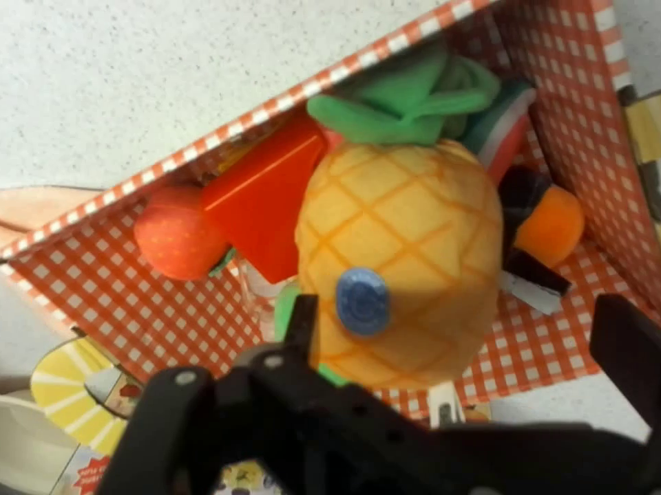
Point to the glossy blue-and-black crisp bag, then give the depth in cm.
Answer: I'd need a view that shows the glossy blue-and-black crisp bag, and this one doesn't.
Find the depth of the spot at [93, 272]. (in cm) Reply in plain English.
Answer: The camera depth at the spot at [93, 272] is 27.2 cm.
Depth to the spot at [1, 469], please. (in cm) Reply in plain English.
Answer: The depth of the spot at [1, 469] is 50.9 cm.
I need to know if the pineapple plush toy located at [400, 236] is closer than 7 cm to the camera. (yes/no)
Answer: no
